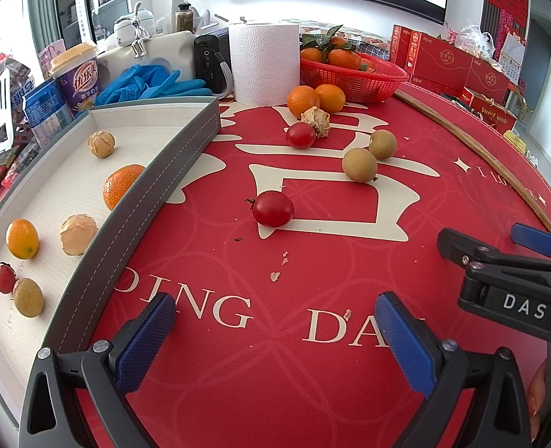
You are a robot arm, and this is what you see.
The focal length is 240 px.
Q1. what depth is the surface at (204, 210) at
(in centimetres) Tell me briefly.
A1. From where the picture was taken, the surface at (204, 210) is about 15.1 centimetres away.

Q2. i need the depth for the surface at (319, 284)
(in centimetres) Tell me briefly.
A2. Relative to the camera, the surface at (319, 284) sits at a depth of 11.9 centimetres.

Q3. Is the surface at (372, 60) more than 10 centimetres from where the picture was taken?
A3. yes

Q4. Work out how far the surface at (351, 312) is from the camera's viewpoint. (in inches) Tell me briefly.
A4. Measured from the camera, the surface at (351, 312) is 4.3 inches away.

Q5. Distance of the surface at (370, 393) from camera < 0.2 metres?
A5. yes

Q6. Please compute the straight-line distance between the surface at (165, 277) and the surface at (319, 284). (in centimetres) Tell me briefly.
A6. The distance of the surface at (165, 277) from the surface at (319, 284) is about 8.4 centimetres.

